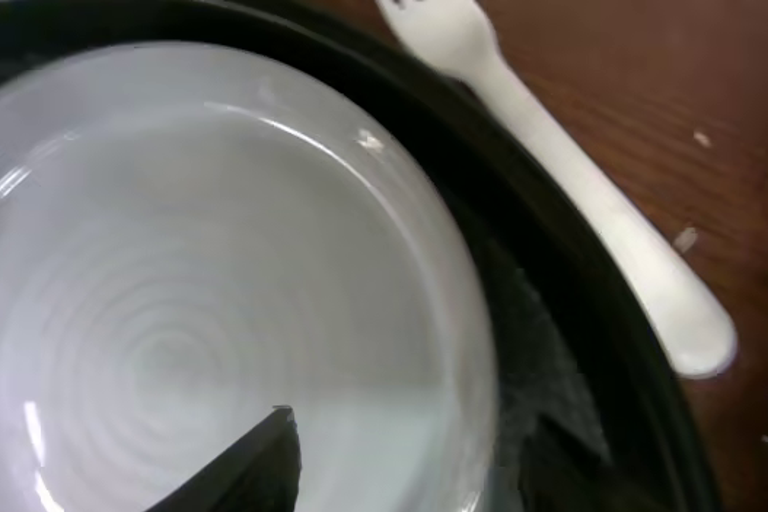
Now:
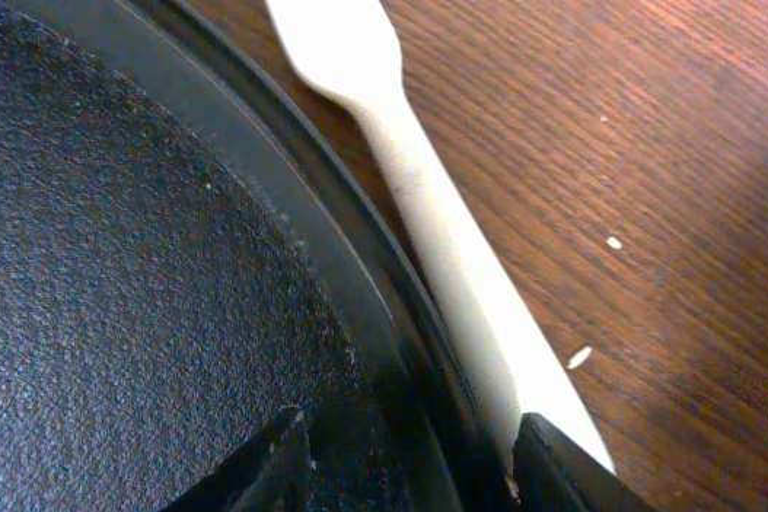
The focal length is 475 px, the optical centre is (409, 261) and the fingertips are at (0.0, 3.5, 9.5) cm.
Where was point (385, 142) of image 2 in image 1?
[489, 91]
